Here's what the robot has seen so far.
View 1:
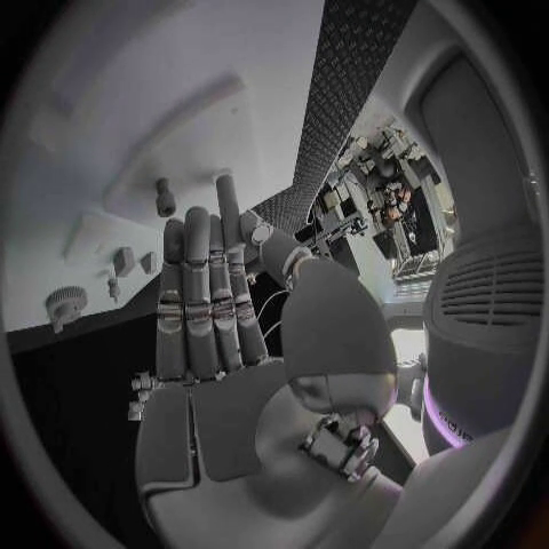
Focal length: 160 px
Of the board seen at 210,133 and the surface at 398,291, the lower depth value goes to the board seen at 210,133.
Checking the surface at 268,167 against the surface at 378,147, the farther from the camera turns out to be the surface at 378,147.
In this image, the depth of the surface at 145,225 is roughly 4.4 inches.
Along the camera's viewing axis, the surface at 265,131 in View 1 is 4.1 inches out.
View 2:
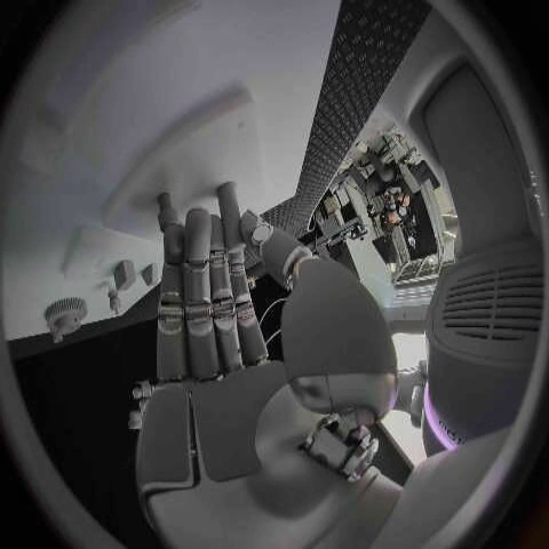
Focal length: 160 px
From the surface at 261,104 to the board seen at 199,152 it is 1.7 inches.
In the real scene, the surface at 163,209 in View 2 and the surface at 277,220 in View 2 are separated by 9.0 inches, point to point.
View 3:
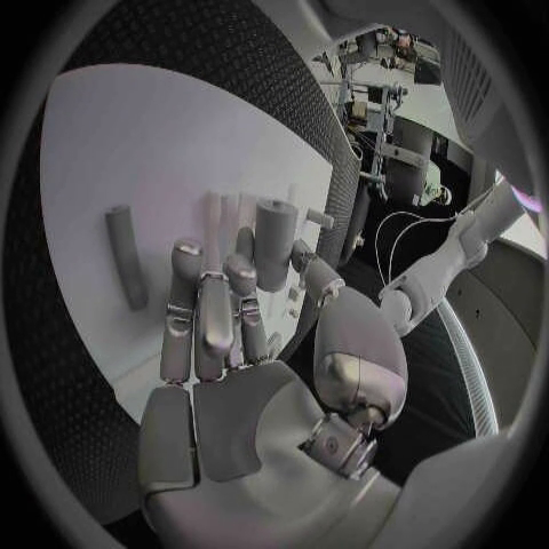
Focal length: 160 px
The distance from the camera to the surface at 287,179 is 6.9 inches.
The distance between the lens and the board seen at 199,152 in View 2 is 2.9 inches.
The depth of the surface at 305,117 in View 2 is 3.6 inches.
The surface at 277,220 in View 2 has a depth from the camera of 11.4 inches.
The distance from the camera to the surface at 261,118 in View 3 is 4.5 inches.
